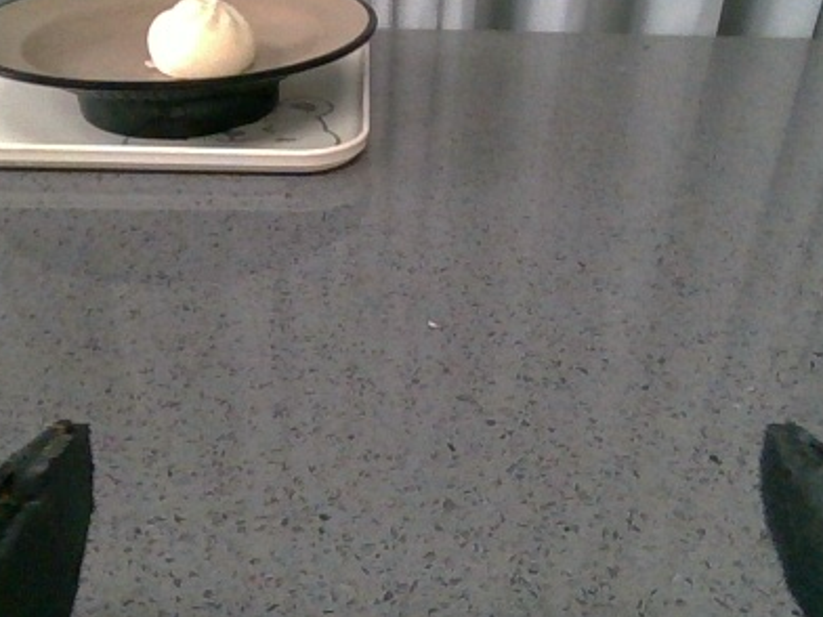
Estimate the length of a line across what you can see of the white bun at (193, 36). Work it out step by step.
Real span ≈ 5.7 cm
Opposite edges: (148, 36), (252, 36)
Apparent span = 252 - 148 = 104 px
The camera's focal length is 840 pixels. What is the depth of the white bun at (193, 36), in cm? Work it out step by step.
Depth = focal length × real span / apparent span = 840 × 5.7 / 104 = 46.0 cm
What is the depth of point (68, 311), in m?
0.313
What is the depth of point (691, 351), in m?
0.292
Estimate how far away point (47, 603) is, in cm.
8.6
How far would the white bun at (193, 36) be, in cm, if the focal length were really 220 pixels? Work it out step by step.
Depth = focal length × real span / apparent span = 220 × 5.7 / 104 = 12.1 cm
